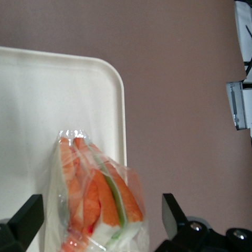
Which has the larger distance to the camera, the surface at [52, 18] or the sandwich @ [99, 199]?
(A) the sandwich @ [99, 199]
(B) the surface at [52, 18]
B
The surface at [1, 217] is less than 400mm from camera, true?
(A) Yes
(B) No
A
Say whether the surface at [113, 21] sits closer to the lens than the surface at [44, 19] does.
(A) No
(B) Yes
A
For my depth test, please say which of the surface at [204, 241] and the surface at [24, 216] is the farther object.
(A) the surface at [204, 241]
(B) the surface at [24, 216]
B
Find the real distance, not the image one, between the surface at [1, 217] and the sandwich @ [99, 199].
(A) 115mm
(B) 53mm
A
